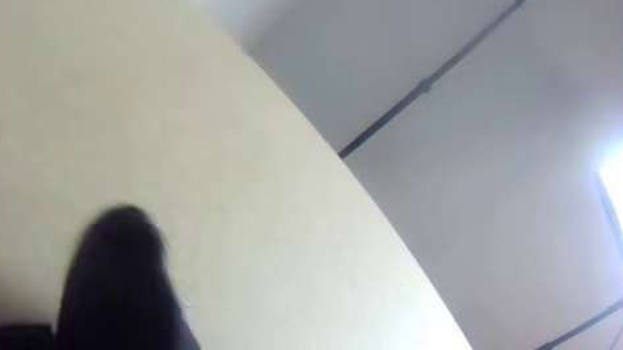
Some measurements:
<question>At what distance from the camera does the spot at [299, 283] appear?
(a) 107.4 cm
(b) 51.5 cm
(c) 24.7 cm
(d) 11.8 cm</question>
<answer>(c)</answer>
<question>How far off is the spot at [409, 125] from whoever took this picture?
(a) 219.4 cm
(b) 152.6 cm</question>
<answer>(b)</answer>
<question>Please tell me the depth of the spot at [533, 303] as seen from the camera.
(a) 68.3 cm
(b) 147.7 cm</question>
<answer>(b)</answer>
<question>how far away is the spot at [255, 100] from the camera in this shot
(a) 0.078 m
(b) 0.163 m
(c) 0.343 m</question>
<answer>(c)</answer>
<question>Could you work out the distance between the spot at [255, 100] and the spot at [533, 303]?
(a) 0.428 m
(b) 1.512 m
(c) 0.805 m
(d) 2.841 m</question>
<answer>(b)</answer>
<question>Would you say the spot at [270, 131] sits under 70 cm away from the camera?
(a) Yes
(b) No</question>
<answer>(a)</answer>
